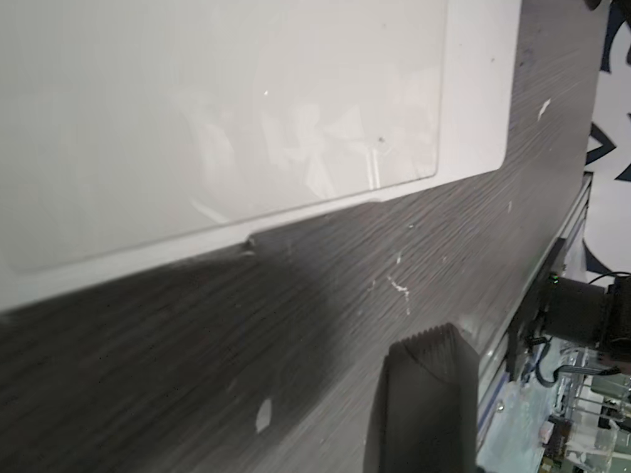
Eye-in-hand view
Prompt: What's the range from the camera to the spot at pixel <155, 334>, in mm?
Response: Maybe 96mm.

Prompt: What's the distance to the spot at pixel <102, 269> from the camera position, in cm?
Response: It's roughly 8cm from the lens.

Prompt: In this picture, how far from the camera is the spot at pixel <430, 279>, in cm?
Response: It's 20cm away.

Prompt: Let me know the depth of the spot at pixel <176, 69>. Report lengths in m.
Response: Estimated at 0.08m.

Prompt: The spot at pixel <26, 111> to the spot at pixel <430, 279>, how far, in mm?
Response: About 164mm, straight-line.

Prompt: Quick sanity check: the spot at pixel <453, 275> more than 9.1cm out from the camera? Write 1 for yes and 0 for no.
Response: 1

